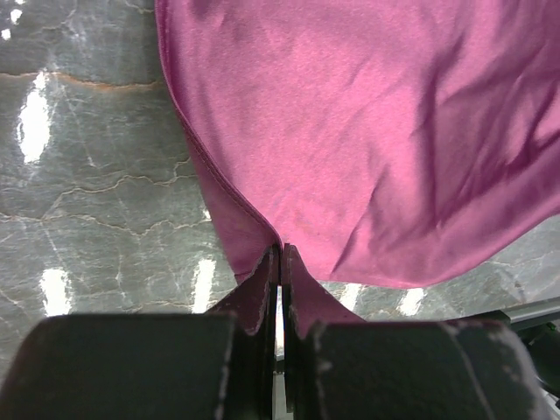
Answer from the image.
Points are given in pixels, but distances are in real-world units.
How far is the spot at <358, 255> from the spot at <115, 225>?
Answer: Estimated: 15 centimetres.
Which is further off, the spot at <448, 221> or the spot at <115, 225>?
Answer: I think the spot at <448, 221>.
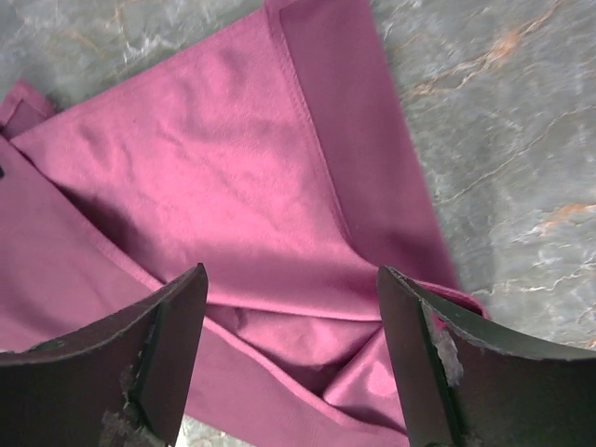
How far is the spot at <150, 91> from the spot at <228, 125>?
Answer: Estimated: 5 centimetres.
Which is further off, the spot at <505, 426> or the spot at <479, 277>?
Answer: I think the spot at <479, 277>.
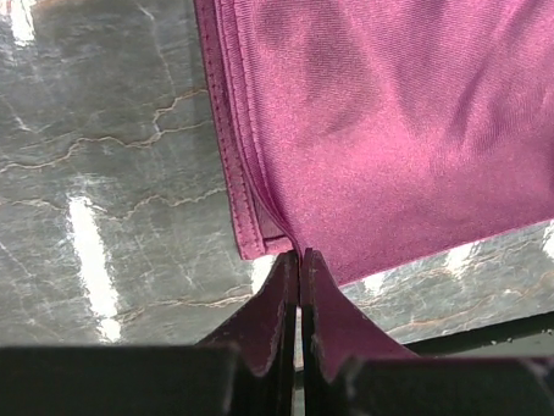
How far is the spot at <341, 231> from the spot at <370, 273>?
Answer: Estimated: 3 centimetres.
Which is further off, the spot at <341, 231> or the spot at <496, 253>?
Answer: I think the spot at <496, 253>.
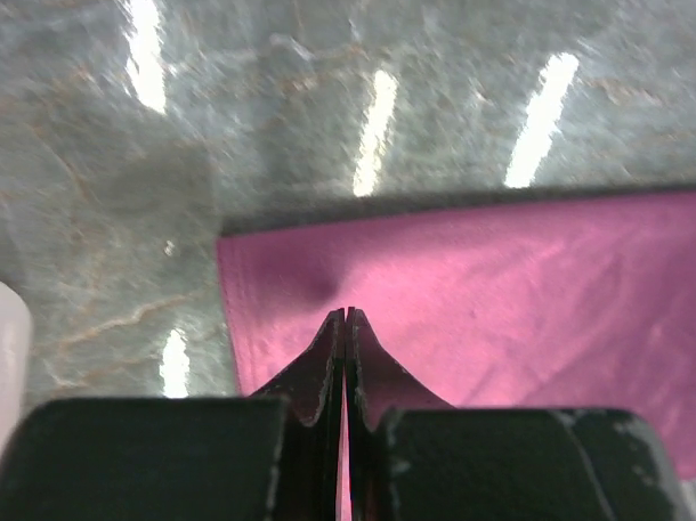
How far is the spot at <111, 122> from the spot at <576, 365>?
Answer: Estimated: 24 centimetres.
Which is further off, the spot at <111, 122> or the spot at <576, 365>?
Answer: I think the spot at <576, 365>.
